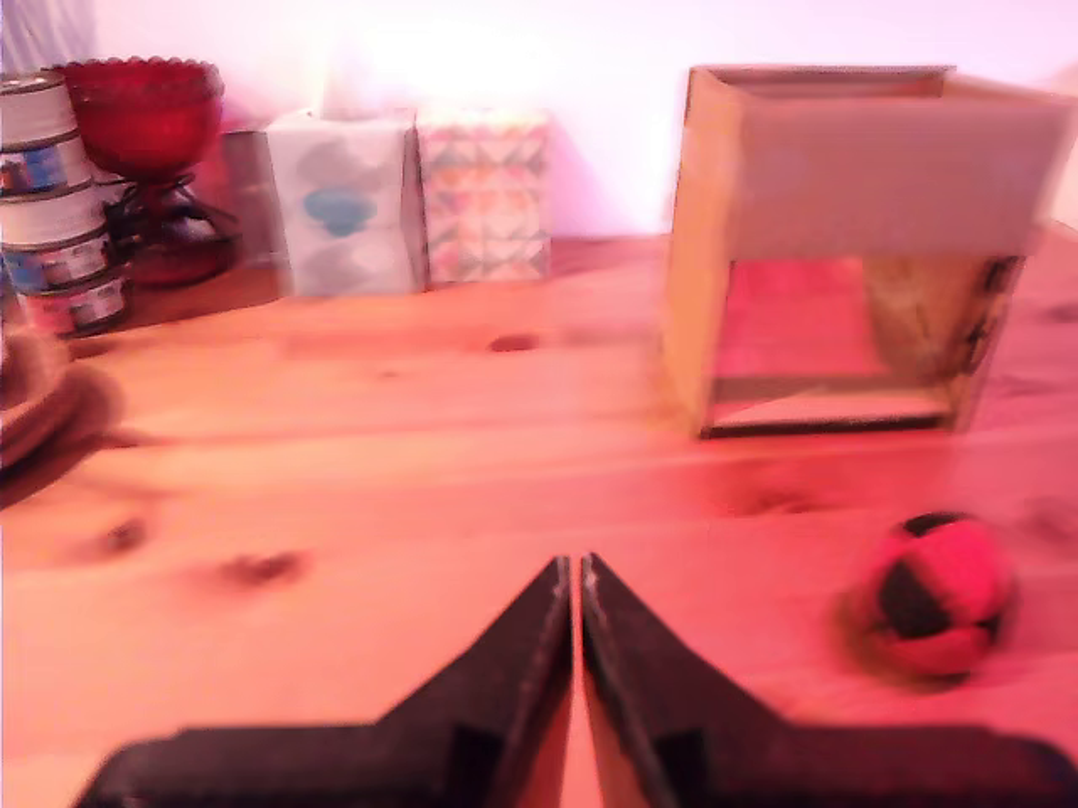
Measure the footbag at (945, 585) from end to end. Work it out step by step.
Actual span ≈ 6.3 cm
Edges: (896, 665), (984, 525)
Span in pixels = √((984 − 896)² + (665 − 525)²) = 165 px
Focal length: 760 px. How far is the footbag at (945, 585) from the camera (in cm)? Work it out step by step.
Distance = focal length × actual span ÷ span in pixels = 760 × 6.3 ÷ 165 = 29.0 cm
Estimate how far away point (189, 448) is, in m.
0.43
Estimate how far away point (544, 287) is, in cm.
62.7
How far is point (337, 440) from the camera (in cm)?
43.3
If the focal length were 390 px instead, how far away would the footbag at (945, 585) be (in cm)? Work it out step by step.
Distance = focal length × actual span ÷ span in pixels = 390 × 6.3 ÷ 165 = 14.9 cm
